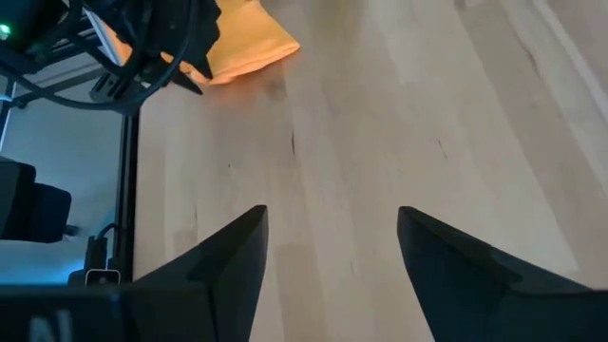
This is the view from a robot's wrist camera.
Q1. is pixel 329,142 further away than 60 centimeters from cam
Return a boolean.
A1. false

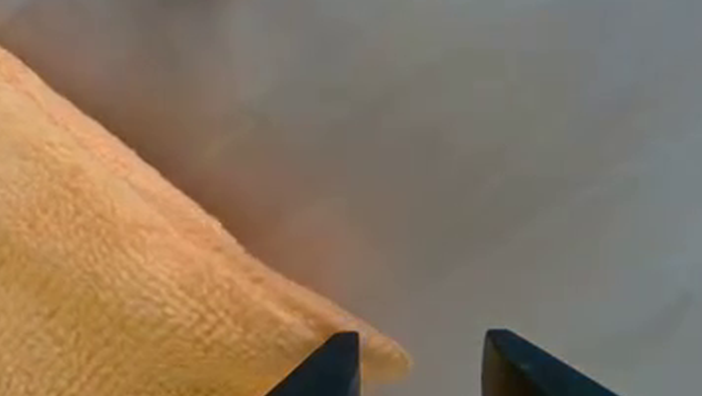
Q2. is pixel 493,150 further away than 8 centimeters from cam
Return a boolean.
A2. true

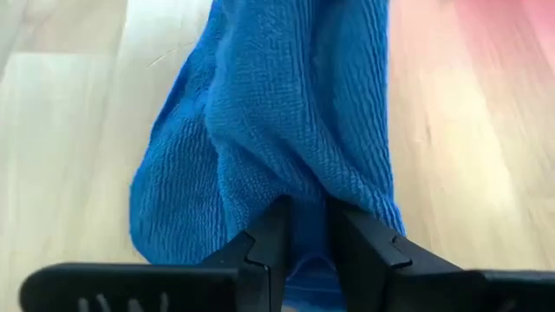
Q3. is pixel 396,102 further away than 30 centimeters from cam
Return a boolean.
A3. false

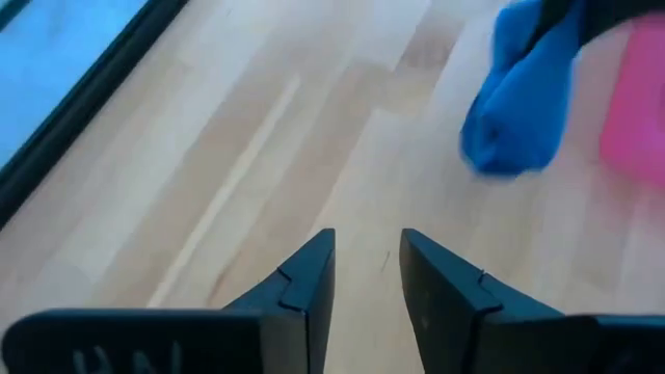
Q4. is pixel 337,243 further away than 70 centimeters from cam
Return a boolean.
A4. false

